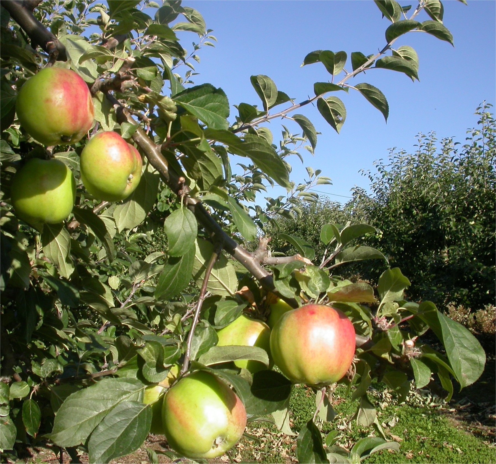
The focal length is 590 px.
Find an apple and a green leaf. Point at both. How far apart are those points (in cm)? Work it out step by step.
Apple: pixel (202, 416), depth ≈ 51.0 cm
Green leaf: pixel (91, 409), depth ≈ 52.0 cm
Gap across the image ≈ 9.9 cm
Depth gap = 52.0 - 51.0 = 1.0 cm
Distance = sqrt(gap across the image^2 + depth gap^2) = sqrt(9.9^2 + 1.0^2) = 10.0 cm
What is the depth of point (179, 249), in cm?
55.5
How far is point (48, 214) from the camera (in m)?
0.593
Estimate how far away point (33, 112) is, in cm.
53.6
